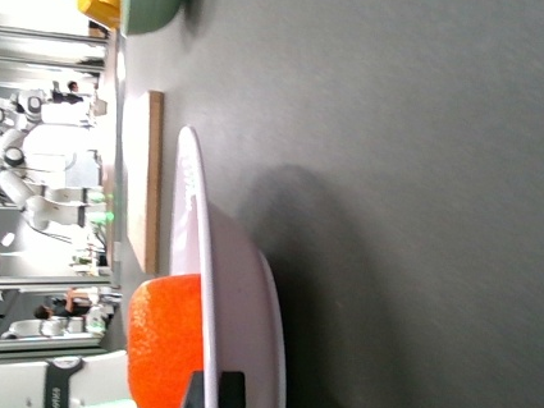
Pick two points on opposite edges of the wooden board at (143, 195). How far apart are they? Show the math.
Real span ≈ 24.2 cm
Edge pixels: (143, 96), (143, 270)
Span in pixels = 270 − 96 = 174 px
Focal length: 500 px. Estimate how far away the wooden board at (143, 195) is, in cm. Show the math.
Distance = focal length × real span ÷ span in pixels = 500 × 24.2 ÷ 174 = 69.5 cm
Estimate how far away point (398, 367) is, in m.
0.137
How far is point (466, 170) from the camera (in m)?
0.113
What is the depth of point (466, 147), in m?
0.113
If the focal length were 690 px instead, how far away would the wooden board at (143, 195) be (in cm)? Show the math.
Distance = focal length × real span ÷ span in pixels = 690 × 24.2 ÷ 174 = 96.0 cm
